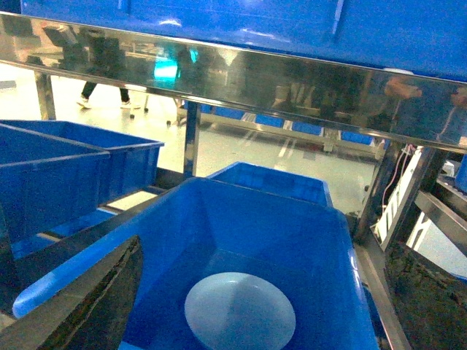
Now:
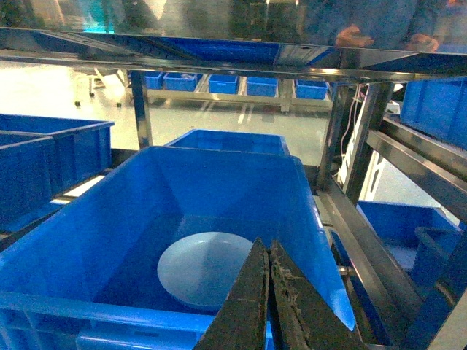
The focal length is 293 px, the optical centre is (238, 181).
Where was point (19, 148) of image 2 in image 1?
[79, 159]
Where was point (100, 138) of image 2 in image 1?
[149, 156]
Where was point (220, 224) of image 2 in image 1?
[252, 266]
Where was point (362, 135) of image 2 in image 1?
[411, 194]
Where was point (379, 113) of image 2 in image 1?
[432, 174]
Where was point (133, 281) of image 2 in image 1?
[160, 310]
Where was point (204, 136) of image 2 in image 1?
[247, 169]
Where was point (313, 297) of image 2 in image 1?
on the gripper
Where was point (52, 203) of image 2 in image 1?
[97, 211]
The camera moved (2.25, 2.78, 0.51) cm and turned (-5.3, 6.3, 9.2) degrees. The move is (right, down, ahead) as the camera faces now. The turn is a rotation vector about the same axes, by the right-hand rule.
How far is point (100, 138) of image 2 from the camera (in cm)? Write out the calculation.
Same point in image 1: (149, 156)
Lens distortion: small
With the camera's turn undone = (149, 156) rotated by (5.3, -6.3, -9.2) degrees = (106, 145)
Shift in y = 145 - 138 = 7 px, too small to triangulate
Depth by eye ≈ 103.6 cm
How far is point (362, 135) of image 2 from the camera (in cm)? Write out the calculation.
Same point in image 1: (411, 194)
Lens distortion: small
With the camera's turn undone = (411, 194) rotated by (5.3, -6.3, -9.2) degrees = (369, 143)
Shift in y = 143 - 135 = 8 px, too small to triangulate
Depth by eye ≈ 92.5 cm
